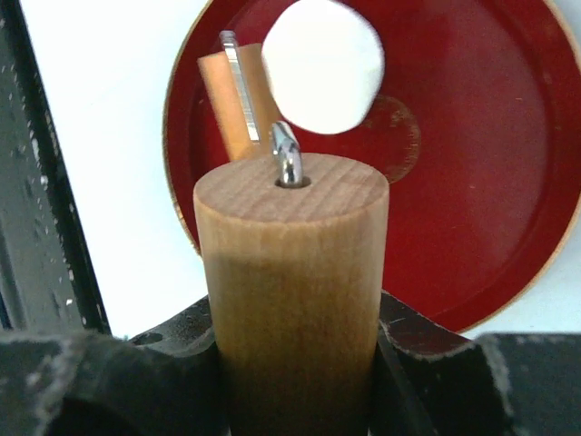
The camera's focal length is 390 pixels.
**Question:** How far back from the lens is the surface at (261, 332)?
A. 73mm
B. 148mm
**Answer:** A.

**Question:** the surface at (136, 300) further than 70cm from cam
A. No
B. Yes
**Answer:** A.

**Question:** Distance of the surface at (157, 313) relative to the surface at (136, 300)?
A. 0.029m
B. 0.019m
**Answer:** B.

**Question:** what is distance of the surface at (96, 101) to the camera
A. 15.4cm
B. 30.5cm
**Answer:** B.

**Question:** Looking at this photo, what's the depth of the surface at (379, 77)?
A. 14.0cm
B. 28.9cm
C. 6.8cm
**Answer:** B.

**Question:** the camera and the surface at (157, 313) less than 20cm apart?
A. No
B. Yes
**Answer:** A.

